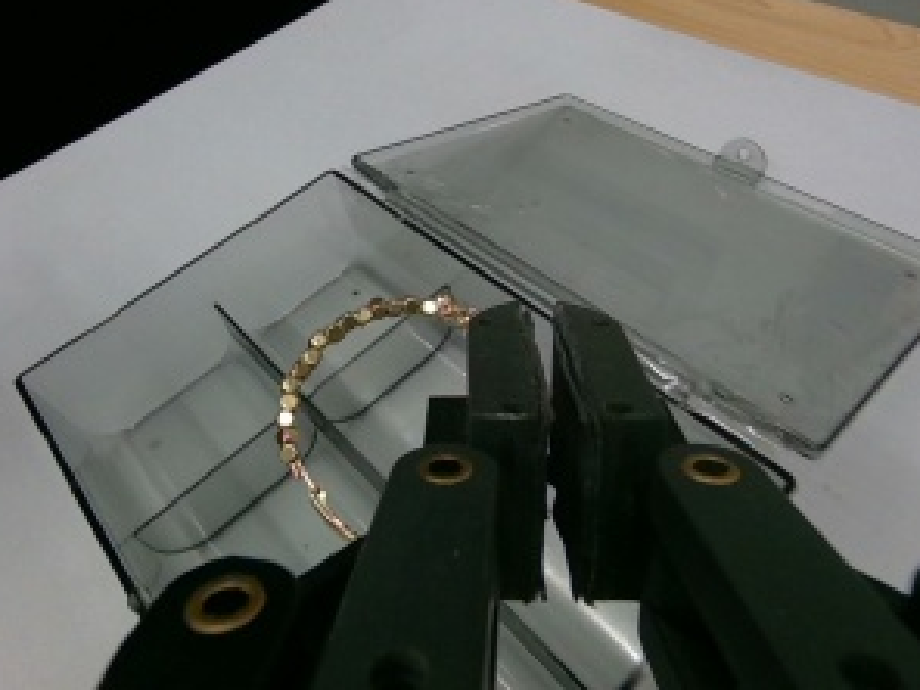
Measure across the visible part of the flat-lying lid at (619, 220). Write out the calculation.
Actual size ~ 18.7 cm
Edge pixels: (451, 128), (889, 369)
Size in the image = sqrt((889 - 451)**2 + (369 - 128)**2) = 500 px
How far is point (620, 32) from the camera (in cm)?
35.3
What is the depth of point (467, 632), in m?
0.05
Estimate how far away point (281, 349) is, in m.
0.25
